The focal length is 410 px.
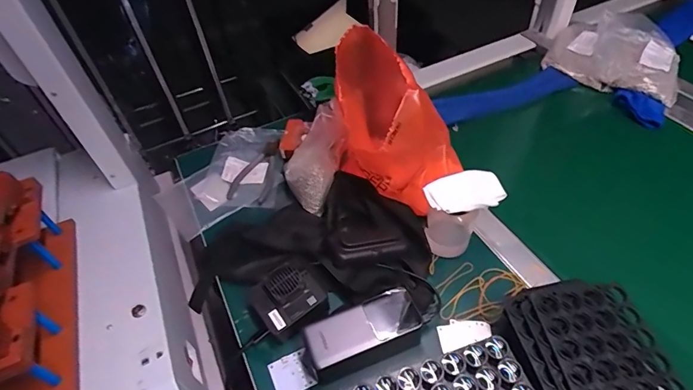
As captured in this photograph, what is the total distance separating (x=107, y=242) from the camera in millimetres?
842

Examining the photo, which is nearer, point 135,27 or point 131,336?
point 131,336

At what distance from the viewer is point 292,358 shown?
478mm

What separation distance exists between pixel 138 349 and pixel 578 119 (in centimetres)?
83.2

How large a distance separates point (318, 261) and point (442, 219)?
17.2 centimetres

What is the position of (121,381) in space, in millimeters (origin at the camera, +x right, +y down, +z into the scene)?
(-266, 221, 487)

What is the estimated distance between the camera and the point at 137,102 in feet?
4.80

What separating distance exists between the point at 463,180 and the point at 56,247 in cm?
56.3

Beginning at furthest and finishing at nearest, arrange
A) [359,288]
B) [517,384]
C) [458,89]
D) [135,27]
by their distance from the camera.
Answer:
[135,27], [458,89], [359,288], [517,384]

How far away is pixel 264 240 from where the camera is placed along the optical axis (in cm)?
56.8

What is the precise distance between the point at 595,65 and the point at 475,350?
24.24 inches

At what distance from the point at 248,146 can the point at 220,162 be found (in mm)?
62

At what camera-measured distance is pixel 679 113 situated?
0.70 metres

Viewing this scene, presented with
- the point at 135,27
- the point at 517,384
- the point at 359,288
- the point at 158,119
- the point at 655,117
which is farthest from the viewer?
the point at 158,119

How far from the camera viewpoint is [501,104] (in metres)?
0.83

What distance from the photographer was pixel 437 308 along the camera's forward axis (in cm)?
50.5

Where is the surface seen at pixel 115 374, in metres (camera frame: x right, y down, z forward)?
(-0.276, 0.214, 0.492)

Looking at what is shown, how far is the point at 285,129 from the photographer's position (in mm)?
705

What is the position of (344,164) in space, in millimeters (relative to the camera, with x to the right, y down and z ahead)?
(-3, -48, 649)

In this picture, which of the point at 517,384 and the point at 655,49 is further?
the point at 655,49

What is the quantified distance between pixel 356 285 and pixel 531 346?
0.648 ft

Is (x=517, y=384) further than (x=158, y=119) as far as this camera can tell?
No

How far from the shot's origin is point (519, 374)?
391mm
